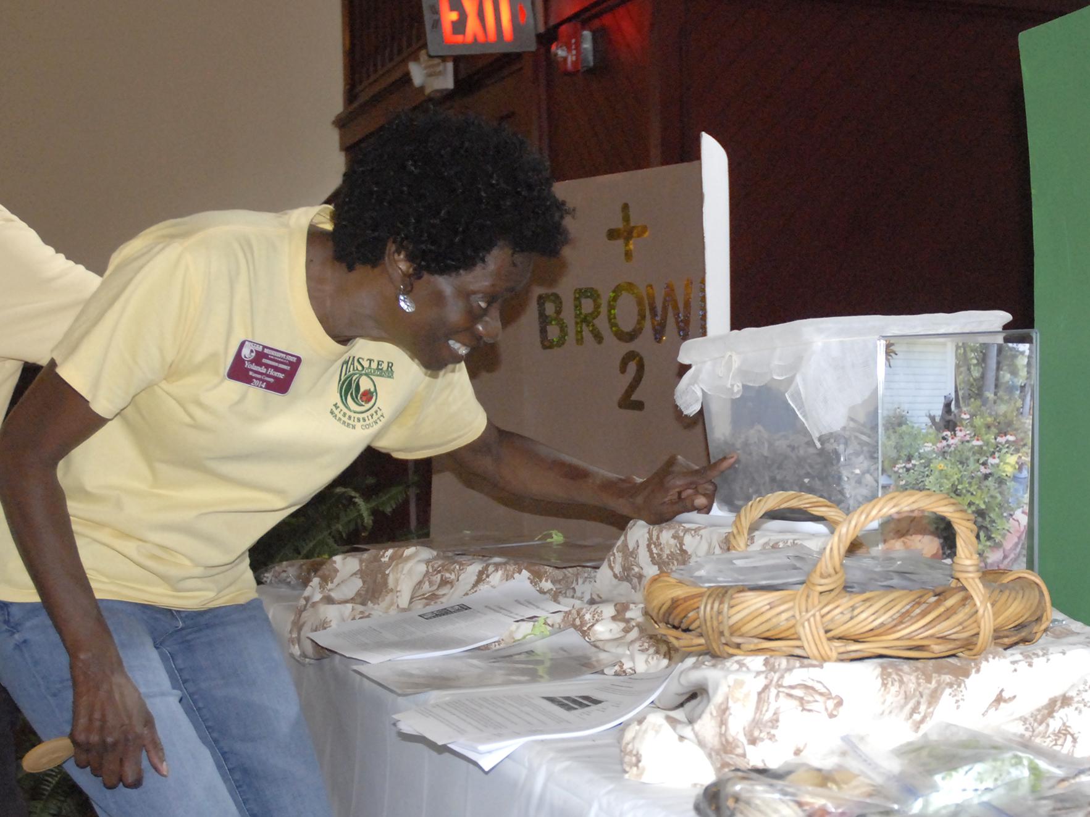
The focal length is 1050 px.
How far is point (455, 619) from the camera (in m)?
1.390
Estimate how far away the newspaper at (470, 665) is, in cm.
119.9
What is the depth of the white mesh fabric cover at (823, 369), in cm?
113.0
